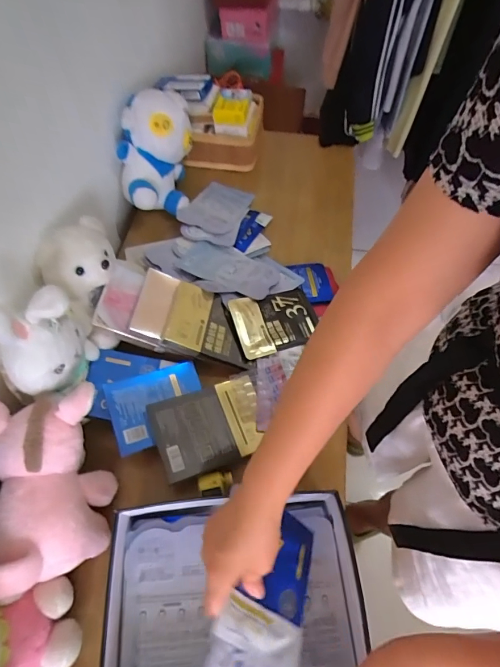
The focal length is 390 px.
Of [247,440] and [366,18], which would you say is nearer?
[247,440]

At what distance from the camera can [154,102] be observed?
0.828 meters

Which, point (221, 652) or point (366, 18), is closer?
point (221, 652)

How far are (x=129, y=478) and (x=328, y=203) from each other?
2.475 ft

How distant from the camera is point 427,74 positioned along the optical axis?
96.4cm

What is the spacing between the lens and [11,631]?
1.474 ft

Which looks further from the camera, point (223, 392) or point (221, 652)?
point (223, 392)

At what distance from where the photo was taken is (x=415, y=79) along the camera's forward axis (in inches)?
38.94

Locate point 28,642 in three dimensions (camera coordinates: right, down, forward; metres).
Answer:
(-0.260, 0.363, 0.456)

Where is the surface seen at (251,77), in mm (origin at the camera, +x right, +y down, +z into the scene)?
(8, -975, 1479)

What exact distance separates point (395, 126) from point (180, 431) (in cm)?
101.3

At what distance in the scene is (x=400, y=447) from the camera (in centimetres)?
54.4

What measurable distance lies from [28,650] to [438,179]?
2.100ft

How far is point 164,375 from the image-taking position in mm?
654

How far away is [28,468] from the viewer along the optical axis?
48.9 cm

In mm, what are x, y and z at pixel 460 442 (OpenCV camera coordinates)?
(201, 104, 370)

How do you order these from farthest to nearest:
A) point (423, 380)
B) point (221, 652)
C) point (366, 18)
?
point (366, 18) → point (423, 380) → point (221, 652)

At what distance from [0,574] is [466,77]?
128.0 cm

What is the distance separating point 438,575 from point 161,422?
1.392 feet

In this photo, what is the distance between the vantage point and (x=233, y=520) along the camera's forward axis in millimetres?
371

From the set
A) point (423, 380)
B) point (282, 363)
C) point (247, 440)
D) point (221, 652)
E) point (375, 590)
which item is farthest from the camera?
point (375, 590)

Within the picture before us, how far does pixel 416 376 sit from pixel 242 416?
29.8cm

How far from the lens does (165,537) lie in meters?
0.518
